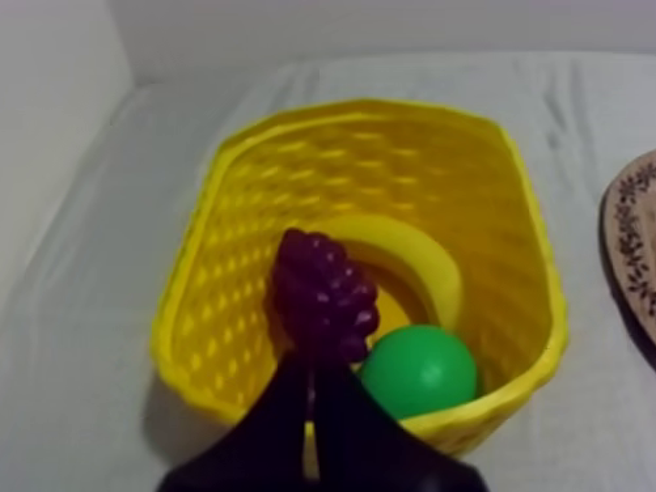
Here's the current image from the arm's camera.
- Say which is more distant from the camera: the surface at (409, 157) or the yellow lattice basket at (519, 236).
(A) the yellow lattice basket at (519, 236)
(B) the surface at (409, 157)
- (B)
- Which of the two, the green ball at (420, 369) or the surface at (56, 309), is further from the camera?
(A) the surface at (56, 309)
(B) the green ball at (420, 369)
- (A)
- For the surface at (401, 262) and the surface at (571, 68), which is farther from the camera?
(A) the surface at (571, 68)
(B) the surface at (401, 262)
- (A)
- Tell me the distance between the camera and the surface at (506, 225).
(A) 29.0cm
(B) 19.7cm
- (A)
